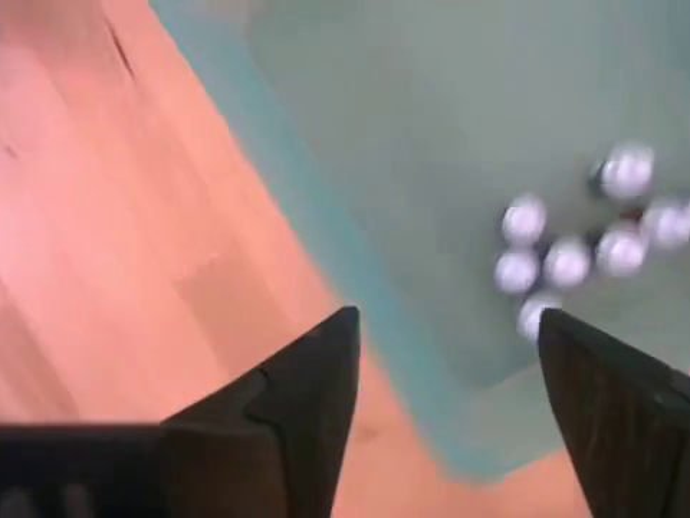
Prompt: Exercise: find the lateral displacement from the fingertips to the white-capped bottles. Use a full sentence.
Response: In the left-right direction, the white-capped bottles is displaced from the claw by 2.5 in to the right.

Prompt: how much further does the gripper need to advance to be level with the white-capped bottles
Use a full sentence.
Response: Depth-wise, along the approach, the white-capped bottles lies in front of the fingers by 4.2 in.

